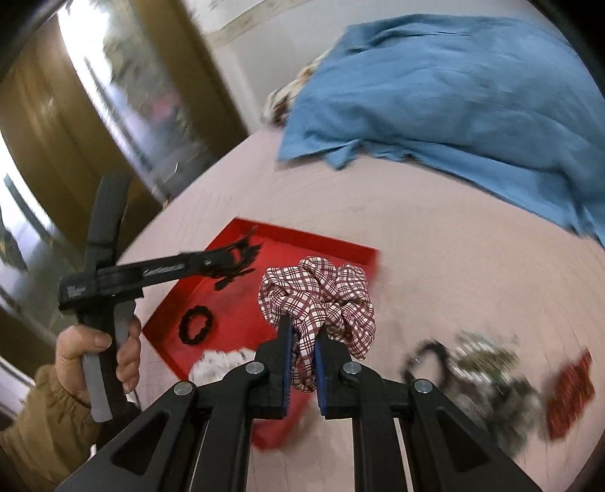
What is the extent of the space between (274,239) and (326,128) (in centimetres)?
31.9

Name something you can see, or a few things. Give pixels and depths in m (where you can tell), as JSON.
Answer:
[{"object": "tray", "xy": [242, 314], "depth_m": 0.276}, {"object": "black ring scrunchie", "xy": [197, 325]}, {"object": "red dotted scrunchie", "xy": [570, 390]}, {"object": "white scrunchie", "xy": [223, 361], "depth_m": 0.199}, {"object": "red-and-white plaid scrunchie", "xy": [321, 298], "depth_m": 0.129}]

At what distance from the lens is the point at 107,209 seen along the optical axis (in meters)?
0.131

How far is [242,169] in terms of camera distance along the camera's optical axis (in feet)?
1.887

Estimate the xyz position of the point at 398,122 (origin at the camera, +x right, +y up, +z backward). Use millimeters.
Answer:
(194, 268, -362)

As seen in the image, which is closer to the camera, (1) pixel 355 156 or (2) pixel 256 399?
(2) pixel 256 399

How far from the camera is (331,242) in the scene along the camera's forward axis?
0.278 meters

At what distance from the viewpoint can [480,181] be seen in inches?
11.66

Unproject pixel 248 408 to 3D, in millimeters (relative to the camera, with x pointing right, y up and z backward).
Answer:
(-16, -46, -60)

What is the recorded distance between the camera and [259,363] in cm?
7.8

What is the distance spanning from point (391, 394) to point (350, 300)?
0.071m

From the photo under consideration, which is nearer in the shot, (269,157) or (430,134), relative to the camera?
(430,134)

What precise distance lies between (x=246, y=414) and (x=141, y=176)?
105.2 centimetres

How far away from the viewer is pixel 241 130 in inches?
41.33

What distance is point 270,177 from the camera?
494mm

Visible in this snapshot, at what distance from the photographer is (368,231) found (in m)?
0.311

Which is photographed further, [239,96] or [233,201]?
[239,96]

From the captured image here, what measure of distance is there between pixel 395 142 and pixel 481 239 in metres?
0.284
